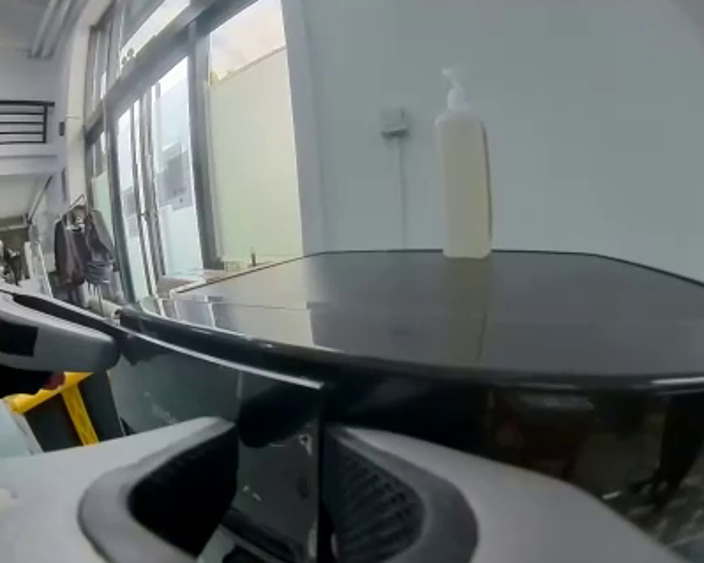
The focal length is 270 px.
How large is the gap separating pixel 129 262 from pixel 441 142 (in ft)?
9.951

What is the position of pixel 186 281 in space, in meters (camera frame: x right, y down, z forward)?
(-0.834, -0.006, 1.180)

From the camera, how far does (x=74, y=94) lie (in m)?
1.840

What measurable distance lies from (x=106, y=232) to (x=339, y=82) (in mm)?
2726

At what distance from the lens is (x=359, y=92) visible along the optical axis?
32.59 inches

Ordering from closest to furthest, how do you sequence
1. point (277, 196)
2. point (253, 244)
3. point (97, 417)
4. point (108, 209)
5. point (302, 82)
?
point (97, 417) → point (302, 82) → point (277, 196) → point (253, 244) → point (108, 209)

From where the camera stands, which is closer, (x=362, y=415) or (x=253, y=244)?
(x=362, y=415)

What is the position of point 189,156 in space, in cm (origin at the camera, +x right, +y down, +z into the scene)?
(-108.2, -90.5, 153.6)

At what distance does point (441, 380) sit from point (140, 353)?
142 mm

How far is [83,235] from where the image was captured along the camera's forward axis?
177.4 centimetres

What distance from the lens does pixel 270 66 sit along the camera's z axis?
121.3 cm

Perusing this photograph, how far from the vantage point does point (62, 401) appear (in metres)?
0.473

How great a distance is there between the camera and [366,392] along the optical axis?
9.4cm

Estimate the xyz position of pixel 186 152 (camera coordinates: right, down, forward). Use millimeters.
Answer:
(-1127, -951, 1553)

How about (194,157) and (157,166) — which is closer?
(194,157)

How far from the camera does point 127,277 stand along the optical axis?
7.269ft

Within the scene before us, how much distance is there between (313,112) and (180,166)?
1.330 meters

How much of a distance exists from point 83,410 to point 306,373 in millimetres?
1034

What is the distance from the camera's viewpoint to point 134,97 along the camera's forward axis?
163.9 cm

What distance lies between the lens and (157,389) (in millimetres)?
107

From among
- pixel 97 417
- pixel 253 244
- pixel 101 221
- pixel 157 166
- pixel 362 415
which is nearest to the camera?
pixel 362 415

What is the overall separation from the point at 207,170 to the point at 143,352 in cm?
178.8

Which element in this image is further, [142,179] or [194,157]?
[142,179]
